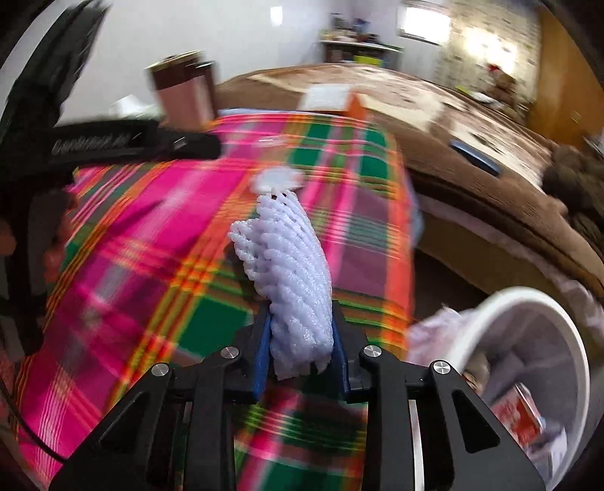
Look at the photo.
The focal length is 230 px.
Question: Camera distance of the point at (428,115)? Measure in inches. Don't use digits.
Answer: Twenty-two inches

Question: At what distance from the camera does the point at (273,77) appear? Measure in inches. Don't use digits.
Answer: Twenty-six inches

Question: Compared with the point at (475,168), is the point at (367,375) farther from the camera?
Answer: No

